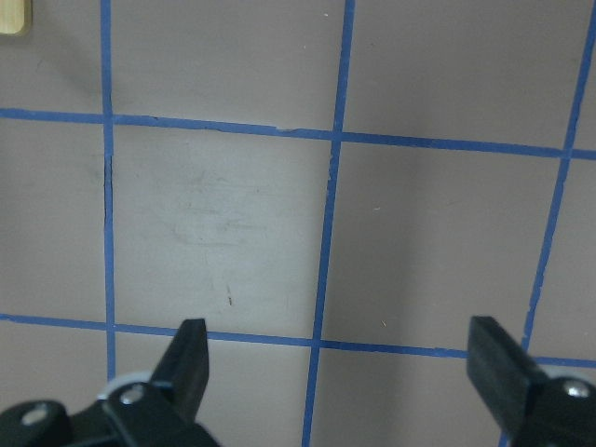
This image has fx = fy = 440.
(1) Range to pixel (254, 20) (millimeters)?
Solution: 426 mm
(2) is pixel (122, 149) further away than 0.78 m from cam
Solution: no
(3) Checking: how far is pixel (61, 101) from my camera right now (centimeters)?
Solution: 44.4 cm
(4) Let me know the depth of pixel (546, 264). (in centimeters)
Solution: 48.2 cm
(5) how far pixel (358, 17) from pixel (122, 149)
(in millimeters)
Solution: 275 mm
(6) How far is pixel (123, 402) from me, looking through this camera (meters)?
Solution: 0.096 m
